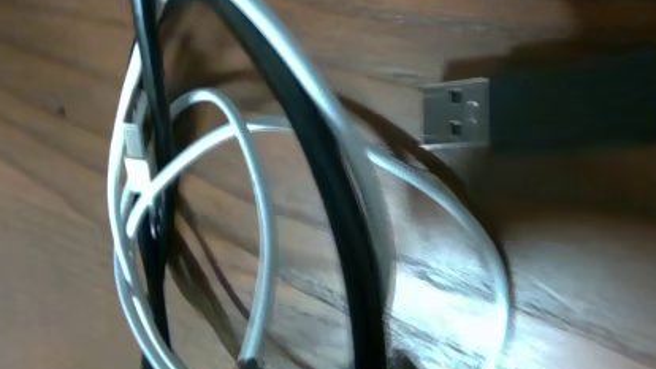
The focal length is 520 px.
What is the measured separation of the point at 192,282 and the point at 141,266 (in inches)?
0.65

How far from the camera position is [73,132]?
16.7 cm

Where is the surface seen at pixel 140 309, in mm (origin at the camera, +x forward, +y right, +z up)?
(149, -56, -37)

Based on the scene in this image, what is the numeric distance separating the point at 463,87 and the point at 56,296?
0.619ft

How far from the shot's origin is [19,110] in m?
0.178

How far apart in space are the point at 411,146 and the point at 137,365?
147mm

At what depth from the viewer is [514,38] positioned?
0.097m

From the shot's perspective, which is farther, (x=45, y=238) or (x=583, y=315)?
(x=45, y=238)

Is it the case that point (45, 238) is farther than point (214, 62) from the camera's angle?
Yes

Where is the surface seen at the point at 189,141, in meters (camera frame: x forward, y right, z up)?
(0.143, -0.039, 0.012)

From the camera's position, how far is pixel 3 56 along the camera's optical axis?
0.173m

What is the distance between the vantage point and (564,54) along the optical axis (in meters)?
0.093

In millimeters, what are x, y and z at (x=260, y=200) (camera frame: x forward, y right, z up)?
(132, -17, -4)

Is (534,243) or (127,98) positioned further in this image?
(127,98)

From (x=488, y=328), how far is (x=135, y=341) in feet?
0.444

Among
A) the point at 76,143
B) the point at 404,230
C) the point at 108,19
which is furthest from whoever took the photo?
the point at 76,143

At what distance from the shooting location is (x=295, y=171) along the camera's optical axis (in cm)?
12.9

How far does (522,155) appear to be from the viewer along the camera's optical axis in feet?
0.335

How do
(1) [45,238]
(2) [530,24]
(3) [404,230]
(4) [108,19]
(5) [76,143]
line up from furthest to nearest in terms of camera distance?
(1) [45,238] > (5) [76,143] > (4) [108,19] > (3) [404,230] > (2) [530,24]

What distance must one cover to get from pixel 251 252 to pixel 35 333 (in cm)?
14.9

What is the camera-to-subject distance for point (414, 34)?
0.346 ft

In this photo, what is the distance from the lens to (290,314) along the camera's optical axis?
0.146m

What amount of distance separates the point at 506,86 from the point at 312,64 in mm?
44
